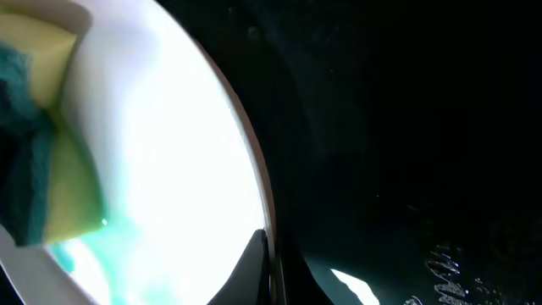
Measure the surface at (44, 146) to the surface at (144, 106), straight line. (in cm) Just the number.
Answer: 6.7
need distance the surface at (66, 224) to the surface at (315, 28)
(in cm) Just the number.
Answer: 15.4
nearer the camera? the surface at (44, 146) or the surface at (450, 258)
Answer: surface at (450, 258)
The surface at (274, 202) vs the surface at (66, 224), which is nearer the lens?
Answer: surface at (274, 202)
Checking: how far is the surface at (144, 106) from my camera right now? (in cm) Just the number.
Answer: 11.4
